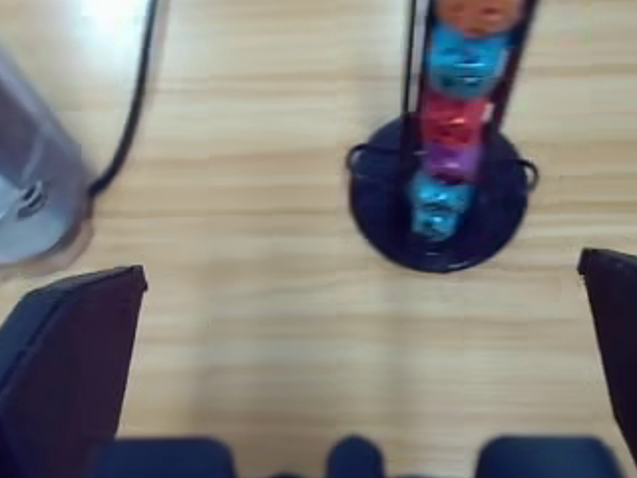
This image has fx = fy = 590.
> What depth does the camera see the capsule stand at pixel column 446, row 174 at? Roughly is fine.
I'd say 11 inches.
> how far the point at column 379, row 373 from the capsule stand at pixel column 446, row 174
Roughly is fine.
I'd say 5 inches.
> Tell me how far into the scene the point at column 239, row 351 sits, measured from the camera. Roughly is fine.
That's 13 inches.
> What distance separates the point at column 596, row 241 from the camera? Roughly is fine.
Somewhere near 14 inches.
> What's the z-distance of the point at column 32, row 200 from the camera? Roughly is fine.
The camera is 13 inches from the point at column 32, row 200.
> Estimate the distance from the camera to the point at column 379, row 373. Roughly is fine.
Looks like 13 inches.
